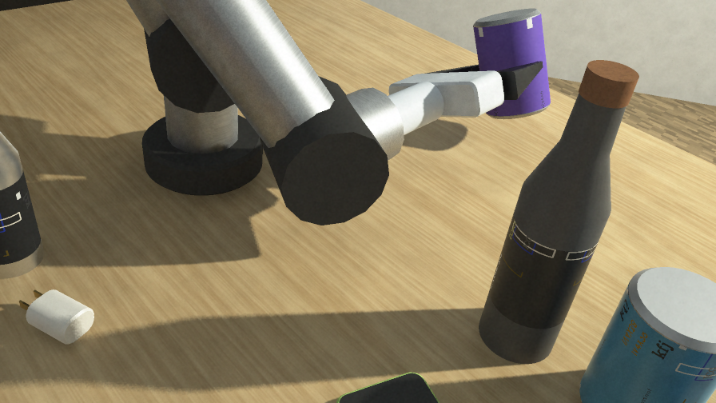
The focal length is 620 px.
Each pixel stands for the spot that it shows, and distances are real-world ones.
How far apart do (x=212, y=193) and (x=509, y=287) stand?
304mm

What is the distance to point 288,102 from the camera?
1.605 ft

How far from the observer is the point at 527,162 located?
725 millimetres

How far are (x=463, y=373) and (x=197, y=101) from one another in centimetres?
32.4

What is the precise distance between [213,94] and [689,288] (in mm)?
406

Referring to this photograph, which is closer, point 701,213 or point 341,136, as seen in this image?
point 341,136

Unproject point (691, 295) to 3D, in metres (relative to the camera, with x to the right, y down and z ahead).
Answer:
(0.213, 0.060, 0.398)

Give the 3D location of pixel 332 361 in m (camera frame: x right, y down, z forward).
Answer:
(-0.019, 0.119, 0.465)

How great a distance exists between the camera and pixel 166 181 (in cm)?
60.3

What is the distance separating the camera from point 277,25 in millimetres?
487

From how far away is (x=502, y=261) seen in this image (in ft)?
1.499

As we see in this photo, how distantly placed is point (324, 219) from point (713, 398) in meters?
0.331

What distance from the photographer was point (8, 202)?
464mm

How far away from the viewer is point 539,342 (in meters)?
0.468

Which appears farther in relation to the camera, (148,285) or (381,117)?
(381,117)

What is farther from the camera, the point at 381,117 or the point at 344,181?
the point at 381,117

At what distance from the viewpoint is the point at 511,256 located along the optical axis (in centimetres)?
44.2
